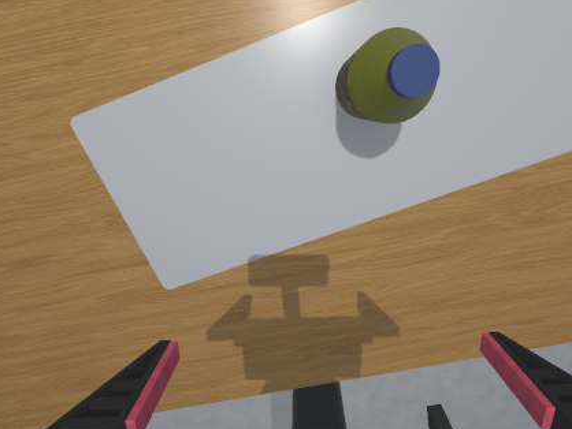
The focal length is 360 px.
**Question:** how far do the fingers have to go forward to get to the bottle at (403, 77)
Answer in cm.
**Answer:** Looks like 14.0 cm.

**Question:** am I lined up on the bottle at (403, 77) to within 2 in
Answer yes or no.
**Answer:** No

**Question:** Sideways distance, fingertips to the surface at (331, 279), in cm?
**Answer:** Approximately 3.1 cm right.

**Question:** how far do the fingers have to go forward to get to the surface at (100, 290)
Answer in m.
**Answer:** 0.322 m.

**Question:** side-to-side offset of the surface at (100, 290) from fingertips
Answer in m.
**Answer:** It's 0.266 m left.

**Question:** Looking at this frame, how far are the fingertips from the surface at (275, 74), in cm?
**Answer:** 33.6 cm in a straight line.

